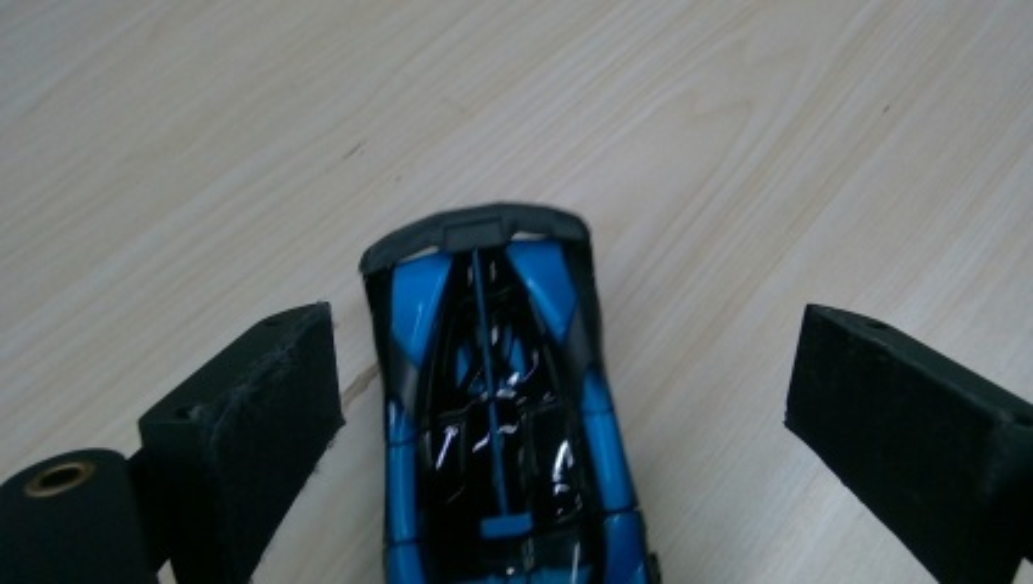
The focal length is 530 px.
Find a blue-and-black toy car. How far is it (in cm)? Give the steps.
Position in the image: (498, 414)
Opposite edges: (385, 408), (608, 390)
Apparent span = √((608 − 385)² + (408 − 390)²) = 224 px
True span ≈ 5.6 cm
Depth = focal length × true span ÷ apparent span = 530 × 5.6 ÷ 224 = 13.2 cm
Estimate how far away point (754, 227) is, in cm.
18.7
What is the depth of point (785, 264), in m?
0.180
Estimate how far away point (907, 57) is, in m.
0.216
